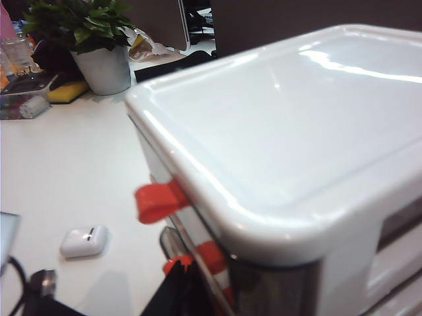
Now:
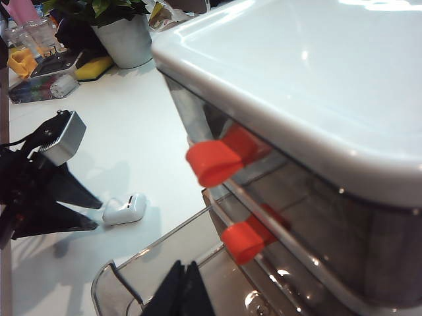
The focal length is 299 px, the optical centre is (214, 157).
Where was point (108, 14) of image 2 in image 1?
[89, 42]
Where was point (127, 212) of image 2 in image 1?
[86, 245]
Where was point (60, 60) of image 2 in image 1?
[34, 80]
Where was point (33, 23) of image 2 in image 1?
[9, 41]
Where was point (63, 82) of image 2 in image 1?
[34, 103]
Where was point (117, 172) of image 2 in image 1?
[81, 201]
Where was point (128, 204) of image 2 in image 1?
[89, 236]
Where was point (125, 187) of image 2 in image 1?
[87, 218]
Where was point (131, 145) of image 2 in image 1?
[98, 174]
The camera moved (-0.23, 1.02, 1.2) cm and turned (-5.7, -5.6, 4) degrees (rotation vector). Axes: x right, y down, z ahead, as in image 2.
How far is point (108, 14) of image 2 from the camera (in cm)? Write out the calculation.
Same point in image 1: (89, 42)
Lens distortion: small
Corrected for the turn = (89, 42) rotated by (5.7, 5.6, -4) degrees = (109, 20)
Parallax in y = 20 - 14 = 6 px, too small to triangulate
Estimated depth ≈ 76.1 cm
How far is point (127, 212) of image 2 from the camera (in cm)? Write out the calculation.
Same point in image 1: (86, 245)
Lens distortion: small
Corrected for the turn = (86, 245) rotated by (5.7, 5.6, -4) degrees = (127, 218)
Parallax in y = 218 - 212 = 6 px, too small to triangulate
Estimated depth ≈ 39.6 cm
